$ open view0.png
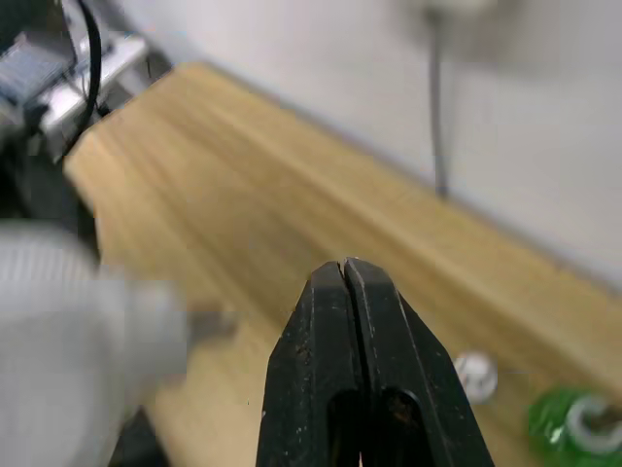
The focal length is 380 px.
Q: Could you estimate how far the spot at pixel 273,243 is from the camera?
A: 0.344 meters
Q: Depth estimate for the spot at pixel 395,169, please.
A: 0.349 meters
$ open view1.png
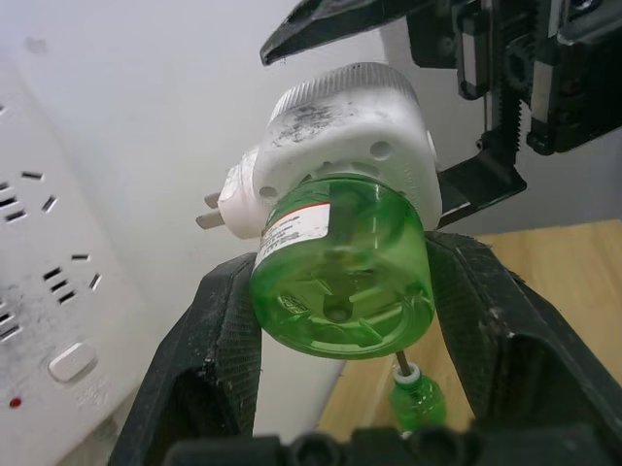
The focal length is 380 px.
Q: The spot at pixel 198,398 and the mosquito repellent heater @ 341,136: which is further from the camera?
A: The mosquito repellent heater @ 341,136
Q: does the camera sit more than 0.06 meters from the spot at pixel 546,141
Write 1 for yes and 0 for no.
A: 1
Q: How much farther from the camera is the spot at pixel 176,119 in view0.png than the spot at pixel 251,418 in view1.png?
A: 0.421 meters
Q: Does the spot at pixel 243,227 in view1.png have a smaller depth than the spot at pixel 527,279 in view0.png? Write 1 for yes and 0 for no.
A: 1
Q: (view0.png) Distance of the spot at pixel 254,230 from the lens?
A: 0.356 meters
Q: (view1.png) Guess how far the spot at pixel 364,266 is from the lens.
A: 0.079 meters
